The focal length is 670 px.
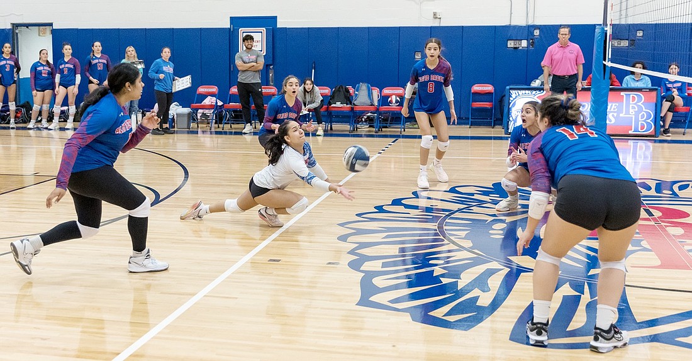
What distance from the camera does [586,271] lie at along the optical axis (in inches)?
181

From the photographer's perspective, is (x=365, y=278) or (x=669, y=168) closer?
(x=365, y=278)

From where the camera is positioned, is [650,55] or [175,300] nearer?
[175,300]

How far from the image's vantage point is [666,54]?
48.5 feet

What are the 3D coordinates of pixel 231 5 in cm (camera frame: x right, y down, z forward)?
(-303, -460, 1758)

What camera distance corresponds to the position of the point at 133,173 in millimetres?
8852

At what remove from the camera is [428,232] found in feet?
18.7

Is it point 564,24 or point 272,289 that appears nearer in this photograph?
point 272,289

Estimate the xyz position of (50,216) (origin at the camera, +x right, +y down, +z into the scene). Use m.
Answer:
(-2.79, 0.34, 6.28)

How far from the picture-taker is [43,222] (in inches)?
237

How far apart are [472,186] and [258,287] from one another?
14.0 ft

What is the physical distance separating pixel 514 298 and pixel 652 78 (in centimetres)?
1312

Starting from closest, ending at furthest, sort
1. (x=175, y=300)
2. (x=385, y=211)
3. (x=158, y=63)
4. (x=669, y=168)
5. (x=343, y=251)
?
(x=175, y=300)
(x=343, y=251)
(x=385, y=211)
(x=669, y=168)
(x=158, y=63)

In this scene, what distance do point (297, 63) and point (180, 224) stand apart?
11630mm

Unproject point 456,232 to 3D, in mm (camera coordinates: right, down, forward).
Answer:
(945, 444, 5703)

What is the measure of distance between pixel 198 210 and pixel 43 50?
11.1 metres

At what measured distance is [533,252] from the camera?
511 centimetres

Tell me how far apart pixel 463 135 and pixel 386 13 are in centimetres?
456

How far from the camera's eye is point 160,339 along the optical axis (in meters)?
3.39

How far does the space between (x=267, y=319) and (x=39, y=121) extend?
1581 cm

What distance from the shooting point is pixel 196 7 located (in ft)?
58.2

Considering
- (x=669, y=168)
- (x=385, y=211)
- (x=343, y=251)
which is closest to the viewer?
(x=343, y=251)

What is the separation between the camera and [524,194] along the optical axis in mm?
7500
